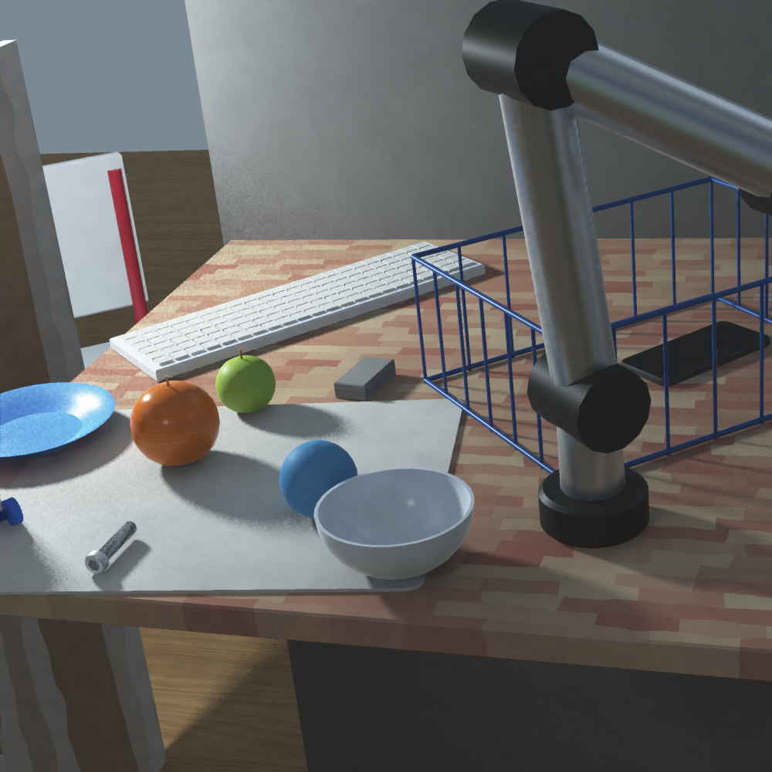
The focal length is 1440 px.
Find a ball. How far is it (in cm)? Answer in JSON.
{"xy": [313, 473], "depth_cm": 118.7}
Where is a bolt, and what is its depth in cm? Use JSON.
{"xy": [110, 549], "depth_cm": 119.1}
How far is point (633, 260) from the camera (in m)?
1.52
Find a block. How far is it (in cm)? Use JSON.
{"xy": [364, 378], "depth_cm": 144.8}
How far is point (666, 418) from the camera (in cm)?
125.4
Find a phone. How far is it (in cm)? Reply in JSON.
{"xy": [695, 353], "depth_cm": 144.3}
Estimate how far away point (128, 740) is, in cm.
231.7
